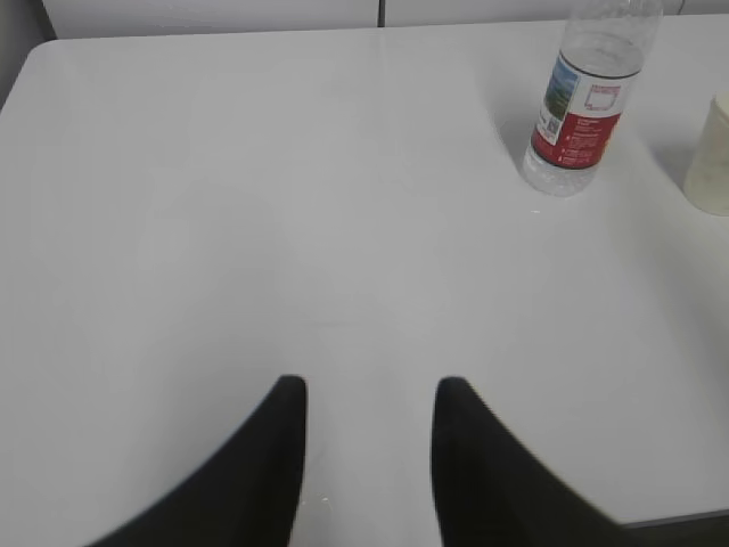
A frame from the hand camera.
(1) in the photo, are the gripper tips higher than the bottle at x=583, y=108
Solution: no
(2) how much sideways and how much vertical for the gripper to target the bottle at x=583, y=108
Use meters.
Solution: right by 0.158, up by 0.024
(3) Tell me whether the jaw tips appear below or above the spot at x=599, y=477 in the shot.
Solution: above
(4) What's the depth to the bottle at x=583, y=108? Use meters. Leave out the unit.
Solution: 0.419
